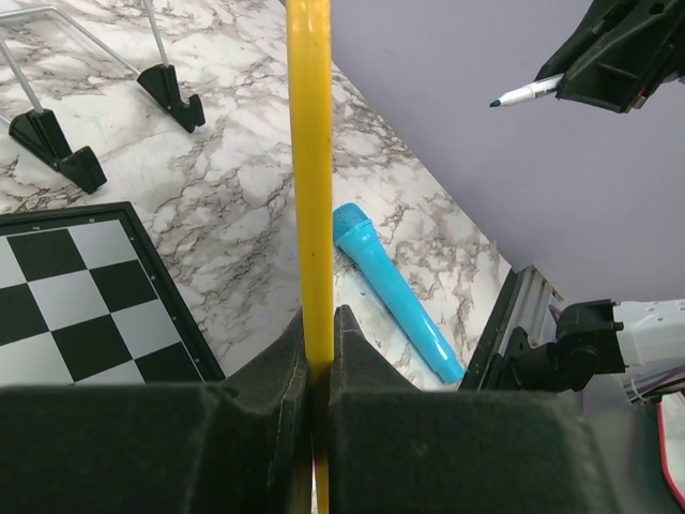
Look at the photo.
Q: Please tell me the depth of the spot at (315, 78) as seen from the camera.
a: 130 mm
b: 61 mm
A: b
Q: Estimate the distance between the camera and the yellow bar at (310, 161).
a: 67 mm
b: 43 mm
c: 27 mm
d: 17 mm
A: a
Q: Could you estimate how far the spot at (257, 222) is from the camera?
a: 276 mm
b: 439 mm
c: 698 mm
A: b
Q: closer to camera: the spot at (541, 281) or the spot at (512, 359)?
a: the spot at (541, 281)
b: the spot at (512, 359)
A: b
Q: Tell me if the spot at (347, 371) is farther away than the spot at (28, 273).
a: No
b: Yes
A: a
